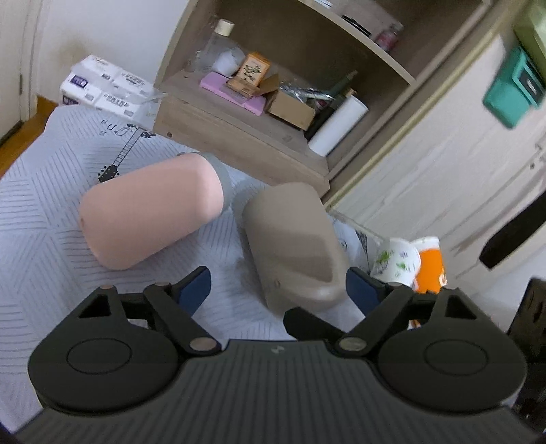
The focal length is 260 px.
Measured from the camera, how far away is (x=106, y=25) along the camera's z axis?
0.608 metres

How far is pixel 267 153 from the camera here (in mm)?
569

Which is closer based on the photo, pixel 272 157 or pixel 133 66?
pixel 272 157

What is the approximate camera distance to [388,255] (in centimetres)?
29.8

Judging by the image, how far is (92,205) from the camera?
126mm

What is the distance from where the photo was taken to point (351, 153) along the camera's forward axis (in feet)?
1.925

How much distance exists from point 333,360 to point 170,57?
586mm

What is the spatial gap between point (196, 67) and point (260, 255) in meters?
0.597

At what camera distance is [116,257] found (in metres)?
0.139

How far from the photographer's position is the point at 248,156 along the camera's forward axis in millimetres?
576

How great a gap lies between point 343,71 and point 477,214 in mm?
598

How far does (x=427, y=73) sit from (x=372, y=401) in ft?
1.913

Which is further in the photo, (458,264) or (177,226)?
(458,264)

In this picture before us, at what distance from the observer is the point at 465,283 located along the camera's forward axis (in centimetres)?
92.9

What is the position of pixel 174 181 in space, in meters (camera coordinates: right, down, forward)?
(-0.071, -0.020, 0.167)

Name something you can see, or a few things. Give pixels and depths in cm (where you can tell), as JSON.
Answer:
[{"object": "pink cup", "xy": [150, 212], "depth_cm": 15.0}, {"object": "grey tablecloth", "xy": [41, 205]}, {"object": "taupe cup", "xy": [293, 243], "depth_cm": 19.1}]

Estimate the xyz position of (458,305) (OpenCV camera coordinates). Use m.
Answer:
(0.069, 0.036, 0.073)

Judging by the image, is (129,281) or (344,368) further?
(129,281)
